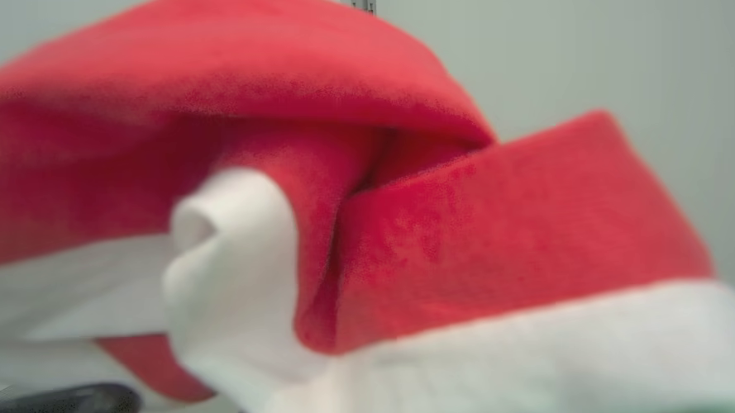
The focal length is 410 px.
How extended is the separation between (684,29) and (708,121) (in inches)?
4.83

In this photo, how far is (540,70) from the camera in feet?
2.179

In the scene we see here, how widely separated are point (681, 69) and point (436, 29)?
1.266 ft

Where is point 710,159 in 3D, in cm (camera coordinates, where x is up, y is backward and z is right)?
(6.4, -55.6, 45.8)

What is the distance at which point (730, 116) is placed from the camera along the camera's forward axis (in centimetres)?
52.5

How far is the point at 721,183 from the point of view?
559 mm

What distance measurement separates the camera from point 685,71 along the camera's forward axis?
0.538 m

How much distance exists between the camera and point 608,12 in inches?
22.45

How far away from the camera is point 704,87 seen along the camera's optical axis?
0.531m

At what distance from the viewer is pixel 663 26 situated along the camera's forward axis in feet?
1.757

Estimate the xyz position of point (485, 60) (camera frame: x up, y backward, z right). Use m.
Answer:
(0.254, -0.718, 0.204)

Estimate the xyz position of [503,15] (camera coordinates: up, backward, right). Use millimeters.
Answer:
(310, -668, 219)

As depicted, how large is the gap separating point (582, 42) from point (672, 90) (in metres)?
0.136

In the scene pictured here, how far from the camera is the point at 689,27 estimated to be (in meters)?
0.518

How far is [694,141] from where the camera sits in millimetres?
561
